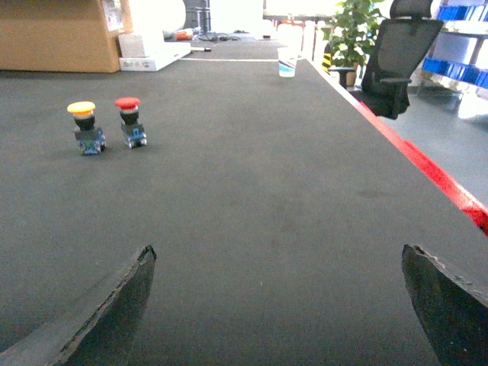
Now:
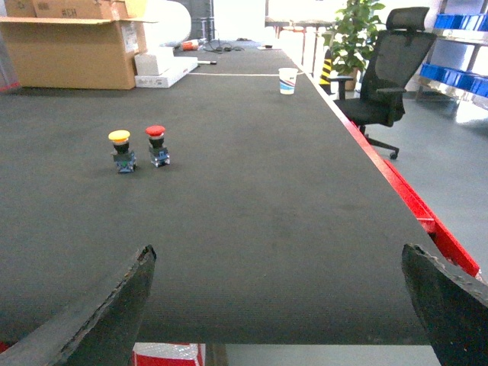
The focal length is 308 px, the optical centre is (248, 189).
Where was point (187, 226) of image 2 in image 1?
[159, 218]
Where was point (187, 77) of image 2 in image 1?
[178, 62]
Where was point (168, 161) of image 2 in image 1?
[144, 141]
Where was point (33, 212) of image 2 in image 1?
out of view
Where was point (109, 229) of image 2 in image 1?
[55, 222]
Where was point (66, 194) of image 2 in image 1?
[10, 178]
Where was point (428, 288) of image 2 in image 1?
on the gripper
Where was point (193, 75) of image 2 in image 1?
[185, 60]
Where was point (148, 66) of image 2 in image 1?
[134, 47]
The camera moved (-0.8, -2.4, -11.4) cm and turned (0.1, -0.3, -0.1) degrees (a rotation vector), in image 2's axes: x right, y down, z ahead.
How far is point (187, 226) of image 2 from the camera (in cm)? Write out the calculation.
Match in image 1: (159, 218)
Lens distortion: small
With the camera's turn undone = (159, 218) rotated by (-0.1, 0.3, 0.1) degrees = (161, 218)
Shift in x = 161 − 187 = -26 px
Pixels from centre = 161 − 248 = -87 px
Depth = (focal length × move right − pixels from centre × move ahead) / shift = (308 × (-0.8) − (-87) × (-11.4)) / (-26) = (-246.4 − 991.8) / (-26) = -1238.2 / (-26) = 47.6 cm
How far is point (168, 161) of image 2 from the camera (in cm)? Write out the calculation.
Match in image 1: (144, 141)
Lens distortion: small
With the camera's turn undone = (144, 141) rotated by (-0.1, 0.3, 0.1) degrees = (146, 141)
Shift in x = 146 − 168 = -22 px
Pixels from centre = 146 − 248 = -102 px
Depth = (focal length × move right − pixels from centre × move ahead) / shift = (308 × (-0.8) − (-102) × (-11.4)) / (-22) = (-246.4 − 1162.8) / (-22) = -1409.2 / (-22) = 64.1 cm
